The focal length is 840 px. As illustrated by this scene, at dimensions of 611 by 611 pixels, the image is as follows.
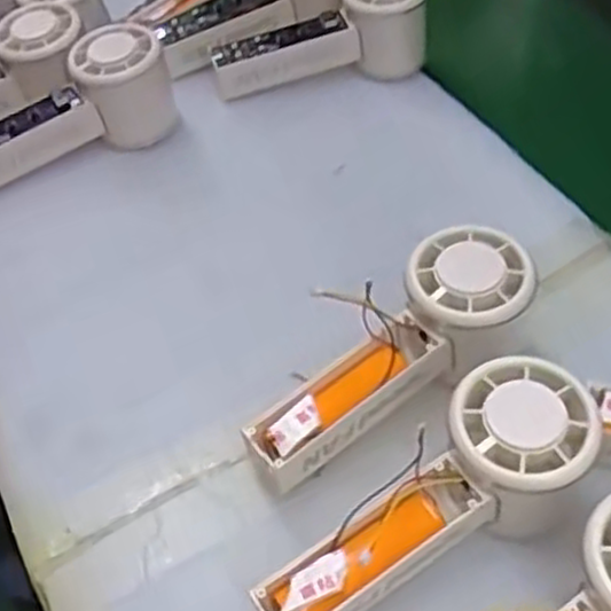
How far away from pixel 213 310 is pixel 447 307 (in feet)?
0.448

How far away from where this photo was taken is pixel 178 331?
435 millimetres

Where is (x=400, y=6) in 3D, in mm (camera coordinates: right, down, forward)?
(61, -193, 534)

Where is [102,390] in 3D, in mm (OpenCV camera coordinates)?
(-100, 42, 415)

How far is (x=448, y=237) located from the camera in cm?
38.9

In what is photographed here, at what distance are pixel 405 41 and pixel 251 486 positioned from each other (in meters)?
0.330

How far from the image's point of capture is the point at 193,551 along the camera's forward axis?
35.7 centimetres

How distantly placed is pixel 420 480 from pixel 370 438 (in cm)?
5.4

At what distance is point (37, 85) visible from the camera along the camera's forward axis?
0.516 m

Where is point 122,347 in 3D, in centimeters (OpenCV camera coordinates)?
(-9.4, 2.2, 42.7)

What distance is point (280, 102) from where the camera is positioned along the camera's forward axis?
0.558 metres

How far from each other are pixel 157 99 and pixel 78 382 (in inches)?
7.72

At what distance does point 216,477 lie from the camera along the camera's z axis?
379 mm

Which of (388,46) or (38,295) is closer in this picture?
(38,295)

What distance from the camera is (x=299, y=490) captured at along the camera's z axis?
373 mm

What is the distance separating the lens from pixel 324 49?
0.558 meters

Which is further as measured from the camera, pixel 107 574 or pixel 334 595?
pixel 107 574

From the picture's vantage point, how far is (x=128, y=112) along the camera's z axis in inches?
20.43

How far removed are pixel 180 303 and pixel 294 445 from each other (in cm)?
12.6

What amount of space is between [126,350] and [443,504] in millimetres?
180

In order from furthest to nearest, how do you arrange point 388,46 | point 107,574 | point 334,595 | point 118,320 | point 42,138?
point 388,46
point 42,138
point 118,320
point 107,574
point 334,595

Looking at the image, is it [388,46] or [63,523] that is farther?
[388,46]

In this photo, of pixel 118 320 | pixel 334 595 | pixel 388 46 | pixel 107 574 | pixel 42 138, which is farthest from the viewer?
pixel 388 46
